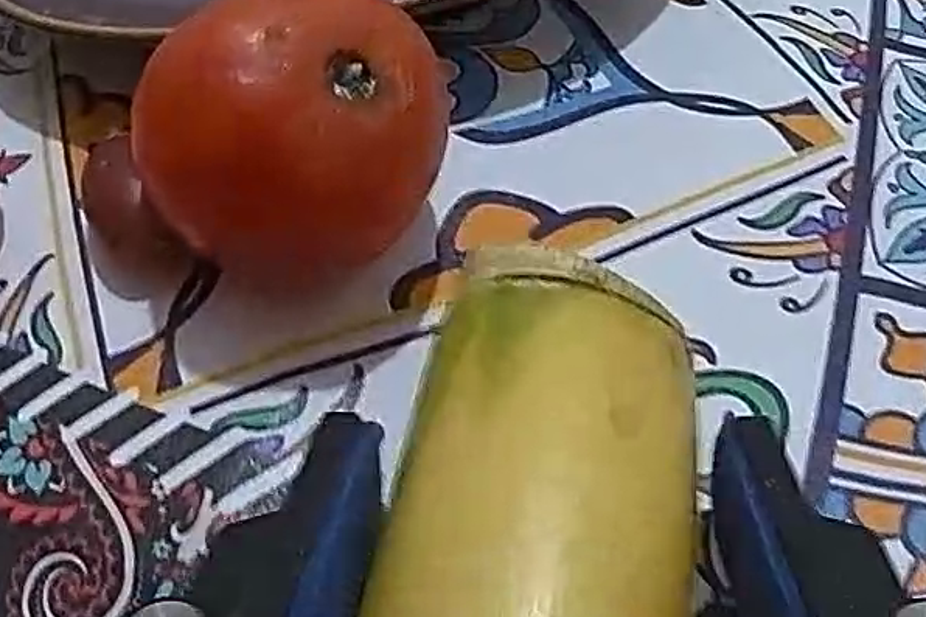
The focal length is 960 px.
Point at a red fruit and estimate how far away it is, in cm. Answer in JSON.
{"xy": [291, 123], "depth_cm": 12.4}
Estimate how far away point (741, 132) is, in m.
0.180
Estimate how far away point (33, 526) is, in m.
0.124
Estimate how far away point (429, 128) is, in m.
0.138
